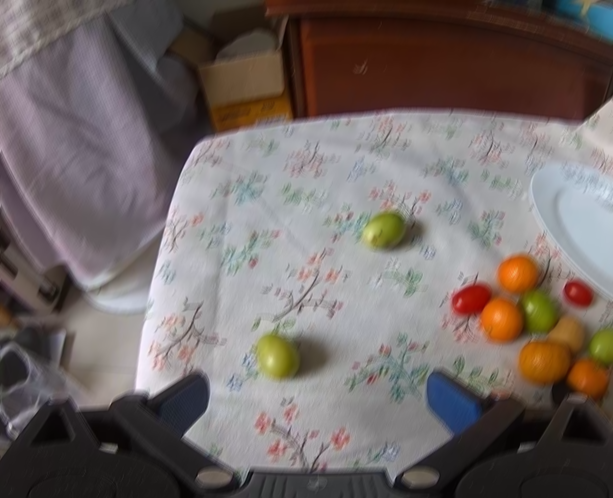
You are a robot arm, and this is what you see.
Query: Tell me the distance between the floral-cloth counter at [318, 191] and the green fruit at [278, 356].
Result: 17.1 cm.
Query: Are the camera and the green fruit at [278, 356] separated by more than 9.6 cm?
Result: Yes.
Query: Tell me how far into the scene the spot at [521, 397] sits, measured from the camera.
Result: 17.5 cm.
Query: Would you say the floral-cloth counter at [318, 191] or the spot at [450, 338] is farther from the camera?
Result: The floral-cloth counter at [318, 191].
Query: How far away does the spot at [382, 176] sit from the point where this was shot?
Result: 32.7 cm.
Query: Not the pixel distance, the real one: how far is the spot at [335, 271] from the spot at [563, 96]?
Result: 40.9 cm.
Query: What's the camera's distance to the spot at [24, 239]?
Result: 47.7 cm.
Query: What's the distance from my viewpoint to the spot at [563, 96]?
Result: 35.0 cm.
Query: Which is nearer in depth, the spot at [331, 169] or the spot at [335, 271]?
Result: The spot at [335, 271].
